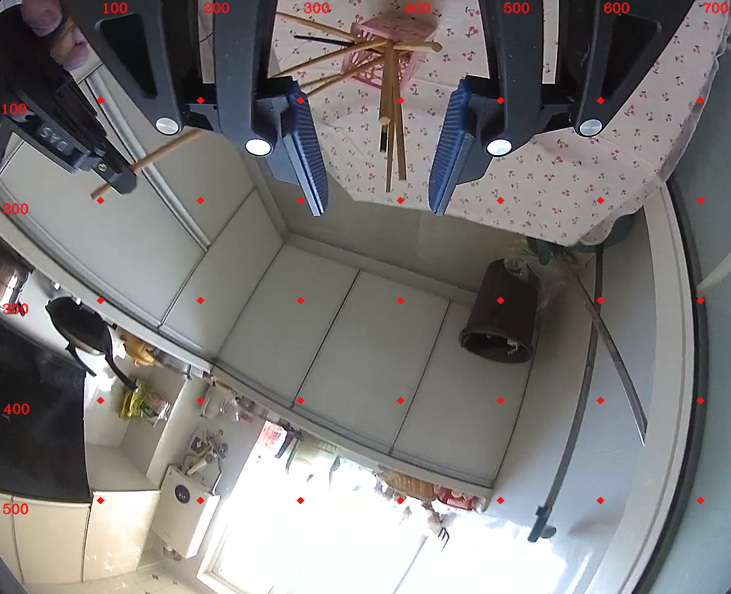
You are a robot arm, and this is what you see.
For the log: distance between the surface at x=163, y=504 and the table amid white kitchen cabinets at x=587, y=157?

2259 millimeters

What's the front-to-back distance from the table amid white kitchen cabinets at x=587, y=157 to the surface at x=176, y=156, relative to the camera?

388 millimeters

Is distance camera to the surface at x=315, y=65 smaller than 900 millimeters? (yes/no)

yes

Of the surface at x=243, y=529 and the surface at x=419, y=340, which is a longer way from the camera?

the surface at x=243, y=529

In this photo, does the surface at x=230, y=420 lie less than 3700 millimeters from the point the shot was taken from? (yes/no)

yes

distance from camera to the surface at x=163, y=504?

1237 millimeters

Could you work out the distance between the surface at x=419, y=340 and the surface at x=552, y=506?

832 millimeters

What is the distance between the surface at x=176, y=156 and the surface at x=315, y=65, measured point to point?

571 millimeters

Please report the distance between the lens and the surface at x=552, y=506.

373 millimeters

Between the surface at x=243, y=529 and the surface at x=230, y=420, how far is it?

703 millimeters

